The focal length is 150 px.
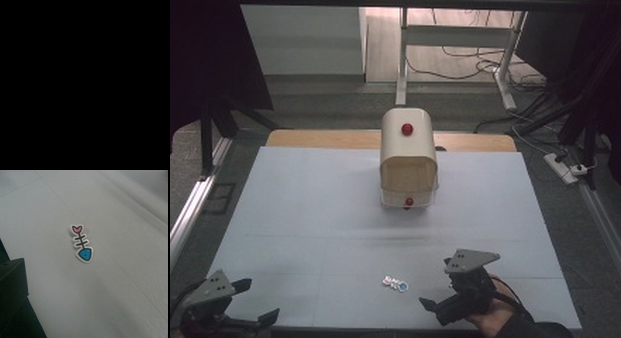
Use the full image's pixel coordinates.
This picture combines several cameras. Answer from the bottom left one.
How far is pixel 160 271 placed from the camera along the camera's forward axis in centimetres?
17.3

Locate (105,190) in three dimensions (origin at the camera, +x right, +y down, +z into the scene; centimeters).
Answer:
(3.5, -10.3, 24.6)

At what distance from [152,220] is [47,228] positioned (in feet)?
0.493

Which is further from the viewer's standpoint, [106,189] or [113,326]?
[106,189]

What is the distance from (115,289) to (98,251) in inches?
2.06

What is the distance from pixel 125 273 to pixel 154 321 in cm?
5.7

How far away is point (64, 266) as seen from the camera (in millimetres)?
190

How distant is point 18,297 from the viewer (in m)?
0.079

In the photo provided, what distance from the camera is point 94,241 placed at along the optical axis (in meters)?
0.203

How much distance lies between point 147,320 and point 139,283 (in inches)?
1.52

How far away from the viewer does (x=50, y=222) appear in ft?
0.742

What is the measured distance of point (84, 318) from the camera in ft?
0.525

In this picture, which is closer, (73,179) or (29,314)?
(29,314)

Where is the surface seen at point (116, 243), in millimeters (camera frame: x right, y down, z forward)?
(43, -14, 198)

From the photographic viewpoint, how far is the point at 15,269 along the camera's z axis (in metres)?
0.077

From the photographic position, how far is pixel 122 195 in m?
0.237

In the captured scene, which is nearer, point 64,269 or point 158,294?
point 158,294
